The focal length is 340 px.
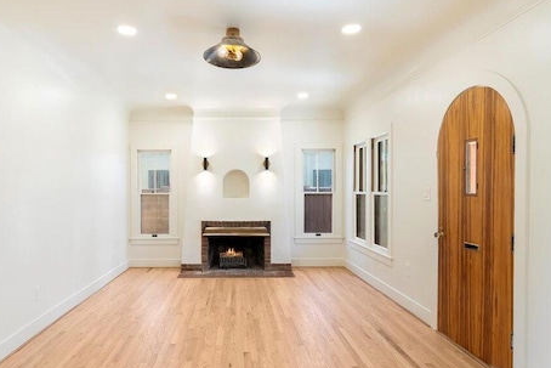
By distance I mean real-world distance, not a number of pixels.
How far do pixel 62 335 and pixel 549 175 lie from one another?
13.0 feet

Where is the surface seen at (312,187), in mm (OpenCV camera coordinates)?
(620, 74, 6188)

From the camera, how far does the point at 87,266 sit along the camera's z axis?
4.01 m

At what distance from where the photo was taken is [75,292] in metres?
3.66

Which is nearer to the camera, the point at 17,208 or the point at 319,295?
the point at 17,208

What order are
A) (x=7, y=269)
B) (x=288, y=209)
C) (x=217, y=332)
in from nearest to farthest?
1. (x=7, y=269)
2. (x=217, y=332)
3. (x=288, y=209)

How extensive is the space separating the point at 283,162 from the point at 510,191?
12.1 ft

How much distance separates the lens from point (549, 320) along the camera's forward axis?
7.52 ft

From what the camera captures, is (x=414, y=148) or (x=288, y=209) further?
(x=288, y=209)

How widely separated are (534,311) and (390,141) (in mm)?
2468

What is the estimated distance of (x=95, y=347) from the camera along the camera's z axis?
2716mm

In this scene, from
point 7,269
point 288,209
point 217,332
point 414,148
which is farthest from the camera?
point 288,209

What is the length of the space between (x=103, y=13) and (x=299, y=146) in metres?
4.01

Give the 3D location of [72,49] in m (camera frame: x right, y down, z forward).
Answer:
(-1.96, -1.30, 3.13)

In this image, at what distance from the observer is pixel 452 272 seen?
3.20 meters

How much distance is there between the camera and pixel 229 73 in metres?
4.01

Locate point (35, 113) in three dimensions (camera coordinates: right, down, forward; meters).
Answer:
(-2.24, -0.66, 2.98)

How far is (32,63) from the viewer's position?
2938 millimetres

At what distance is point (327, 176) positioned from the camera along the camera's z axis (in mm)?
6226

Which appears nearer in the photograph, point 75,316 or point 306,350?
point 306,350

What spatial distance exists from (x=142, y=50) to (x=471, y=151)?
10.1 ft

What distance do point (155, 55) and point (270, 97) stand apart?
6.71 ft

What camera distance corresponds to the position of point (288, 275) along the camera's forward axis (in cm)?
545
